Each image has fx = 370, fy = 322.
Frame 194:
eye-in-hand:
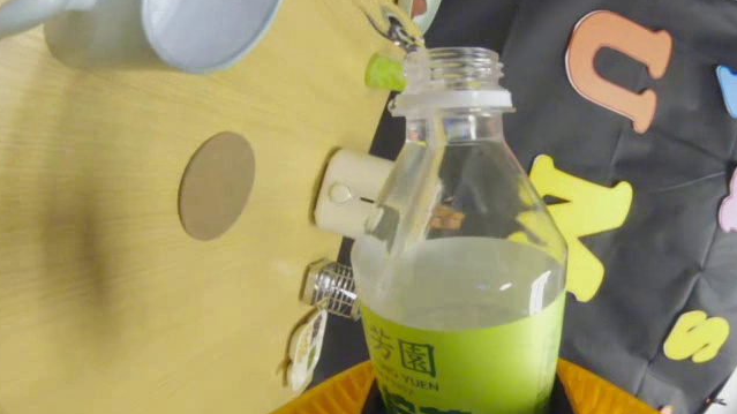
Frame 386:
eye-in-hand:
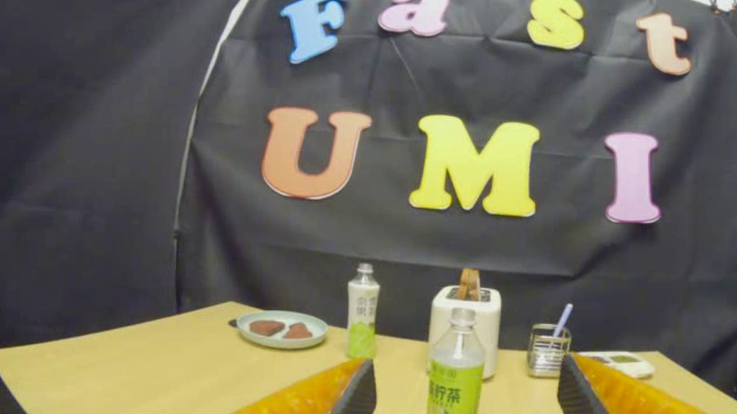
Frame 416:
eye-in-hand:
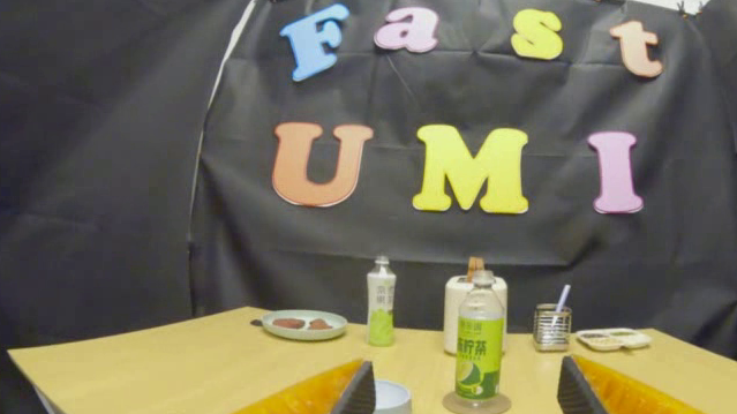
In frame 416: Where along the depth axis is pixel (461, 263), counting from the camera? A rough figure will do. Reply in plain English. Along the camera's viewing axis, pixel (461, 263) is 100 centimeters out.
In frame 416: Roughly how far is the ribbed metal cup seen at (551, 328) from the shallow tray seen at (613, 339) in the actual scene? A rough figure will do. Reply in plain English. The estimated distance from the shallow tray seen at (613, 339) to the ribbed metal cup seen at (551, 328) is 15 centimeters.
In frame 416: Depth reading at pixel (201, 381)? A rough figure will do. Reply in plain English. The z-distance from the camera to pixel (201, 381) is 48 centimeters.
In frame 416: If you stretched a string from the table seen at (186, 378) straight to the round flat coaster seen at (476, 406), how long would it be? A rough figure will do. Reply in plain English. Measured point to point, the table seen at (186, 378) and the round flat coaster seen at (476, 406) are 44 centimeters apart.
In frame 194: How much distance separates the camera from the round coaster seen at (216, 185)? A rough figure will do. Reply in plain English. The photo places the round coaster seen at (216, 185) at a depth of 39 centimeters.
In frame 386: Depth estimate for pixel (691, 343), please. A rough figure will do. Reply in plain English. The scene depth at pixel (691, 343) is 65 centimeters.
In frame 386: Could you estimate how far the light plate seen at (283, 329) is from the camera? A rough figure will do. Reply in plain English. The camera is separated from the light plate seen at (283, 329) by 80 centimeters.
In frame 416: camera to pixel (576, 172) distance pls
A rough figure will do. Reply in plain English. The distance from the camera to pixel (576, 172) is 96 centimeters.
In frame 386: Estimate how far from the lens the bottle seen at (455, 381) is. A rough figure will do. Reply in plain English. The bottle seen at (455, 381) has a depth from the camera of 36 centimeters.
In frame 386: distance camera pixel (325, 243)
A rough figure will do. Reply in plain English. The range from the camera to pixel (325, 243) is 101 centimeters.
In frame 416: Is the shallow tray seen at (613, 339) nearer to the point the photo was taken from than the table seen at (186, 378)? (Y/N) N
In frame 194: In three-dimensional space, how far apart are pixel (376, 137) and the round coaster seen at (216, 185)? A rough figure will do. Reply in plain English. Measured in 3D, the distance from pixel (376, 137) to the round coaster seen at (216, 185) is 53 centimeters.
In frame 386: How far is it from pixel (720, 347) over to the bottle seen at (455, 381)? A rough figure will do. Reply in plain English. The straight-line distance between pixel (720, 347) and the bottle seen at (455, 381) is 89 centimeters.
